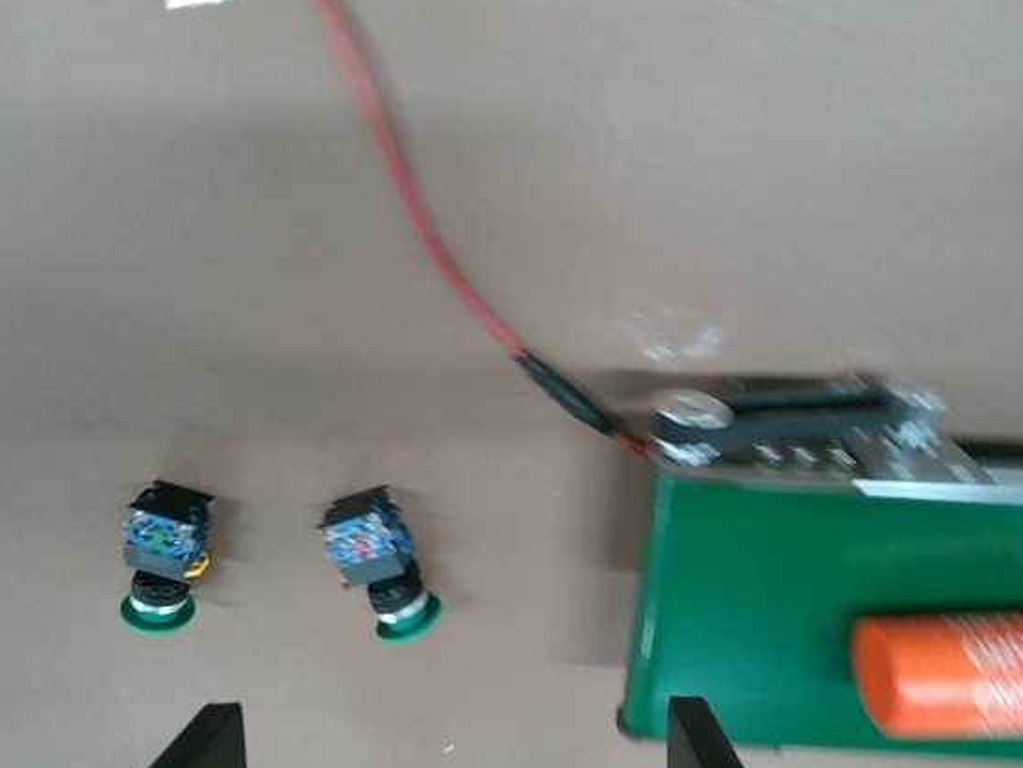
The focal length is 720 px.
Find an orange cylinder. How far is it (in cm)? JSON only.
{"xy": [992, 676], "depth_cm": 29.2}
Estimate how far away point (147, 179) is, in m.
0.311
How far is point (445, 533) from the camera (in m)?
0.391
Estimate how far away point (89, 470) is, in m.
0.385
